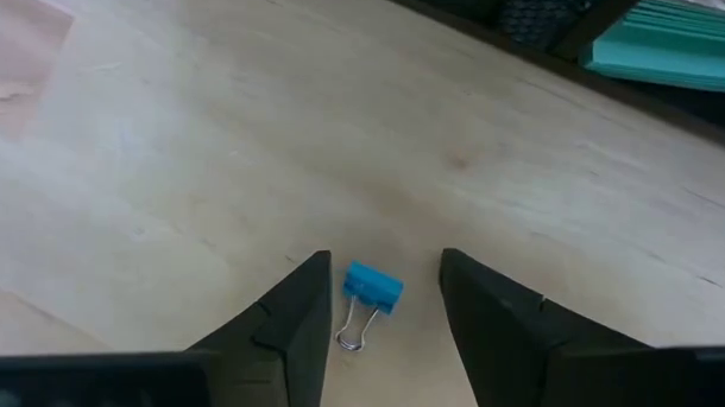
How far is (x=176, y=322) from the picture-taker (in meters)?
0.11

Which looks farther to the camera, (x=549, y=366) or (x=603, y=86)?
(x=603, y=86)

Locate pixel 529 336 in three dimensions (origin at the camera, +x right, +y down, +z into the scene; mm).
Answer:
(28, 22, 65)

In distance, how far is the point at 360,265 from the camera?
10.0cm

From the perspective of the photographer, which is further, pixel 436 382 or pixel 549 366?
pixel 436 382

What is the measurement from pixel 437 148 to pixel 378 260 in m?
0.03

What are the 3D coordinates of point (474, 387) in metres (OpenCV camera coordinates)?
(0.025, 0.042, 0.088)

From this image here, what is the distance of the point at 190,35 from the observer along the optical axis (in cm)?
10.6

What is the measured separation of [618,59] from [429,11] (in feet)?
0.15

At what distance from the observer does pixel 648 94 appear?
9.7cm

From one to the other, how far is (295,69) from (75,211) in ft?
0.25

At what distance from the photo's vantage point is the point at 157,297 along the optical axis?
10.8cm

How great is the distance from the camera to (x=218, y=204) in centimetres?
10.6

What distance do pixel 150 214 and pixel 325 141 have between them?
53 mm

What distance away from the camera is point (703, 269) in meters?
0.10

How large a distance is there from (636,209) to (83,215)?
0.15 meters

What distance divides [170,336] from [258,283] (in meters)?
0.03

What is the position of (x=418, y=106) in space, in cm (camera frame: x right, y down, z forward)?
(1.5, -2.5, 10.1)

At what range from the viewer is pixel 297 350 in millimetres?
63

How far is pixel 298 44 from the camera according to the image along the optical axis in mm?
104

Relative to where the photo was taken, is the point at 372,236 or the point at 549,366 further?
the point at 372,236
